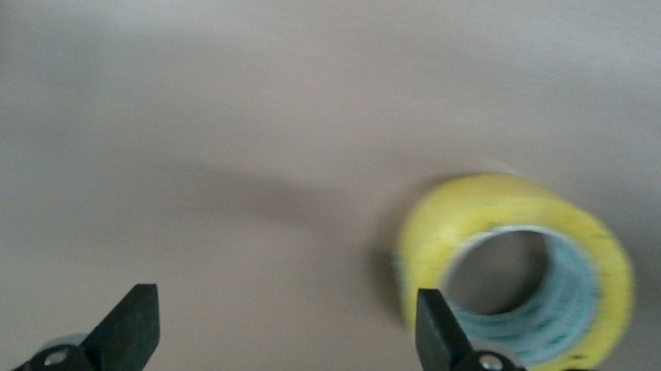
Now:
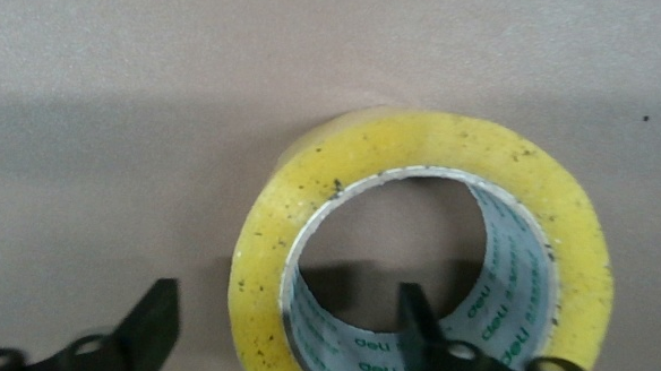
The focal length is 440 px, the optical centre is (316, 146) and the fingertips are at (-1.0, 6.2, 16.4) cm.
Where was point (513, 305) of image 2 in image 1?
[559, 316]
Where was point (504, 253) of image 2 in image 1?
[562, 284]
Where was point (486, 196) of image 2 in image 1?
[562, 248]
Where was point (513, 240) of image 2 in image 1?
[571, 278]
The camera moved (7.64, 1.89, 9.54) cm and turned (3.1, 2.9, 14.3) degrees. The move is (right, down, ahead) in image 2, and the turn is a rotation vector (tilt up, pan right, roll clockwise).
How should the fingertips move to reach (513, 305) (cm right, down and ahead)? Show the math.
Same point in image 1: (559, 316)
Lens distortion: small
Without the rotation = (559, 316) rotated by (-3.1, -2.9, -14.3) degrees = (572, 276)
Disparity in x = 572 − 513 = 59 px
Pixels from centre = 572 − 316 = 256 px
Depth = (focal length × move right − pixels from centre × move ahead) / disparity = (440 × 7.64 − 256 × 9.54) / 59 = (3361.6 − 2442.24) / 59 = 919.36 / 59 = 15.6 cm
Right of the camera = (x − centre x) × depth / focal length = (513 − 316) × 15.6 / 440 = 7.0 cm
Down from the camera = (y − centre y) × depth / focal length = (305 − 146) × 15.6 / 440 = 5.6 cm
From the fingertips = (right, down, depth) − fingertips = (7.0, 5.6, 15.6) − (-1.0, 6.2, 16.4) = (8.0, -0.6, -0.8) cm
Between the fingers? no
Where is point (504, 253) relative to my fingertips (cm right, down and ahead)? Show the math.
Same point in image 1: (562, 284)
Lens distortion: small
Without the rotation = (562, 284) rotated by (-3.1, -2.9, -14.3) degrees = (566, 244)
Disparity in x = 566 − 504 = 62 px
Pixels from centre = 566 − 316 = 250 px
Depth = (focal length × move right − pixels from centre × move ahead) / disparity = (440 × 7.64 − 250 × 9.54) / 62 = (3361.6 − 2385) / 62 = 976.6 / 62 = 15.8 cm
Right of the camera = (x − centre x) × depth / focal length = (504 − 316) × 15.8 / 440 = 6.8 cm
Down from the camera = (y − centre y) × depth / focal length = (253 − 146) × 15.8 / 440 = 3.8 cm
From the fingertips = (right, down, depth) − fingertips = (6.8, 3.8, 15.8) − (-1.0, 6.2, 16.4) = (7.8, -2.4, -0.6) cm
Between the fingers? no
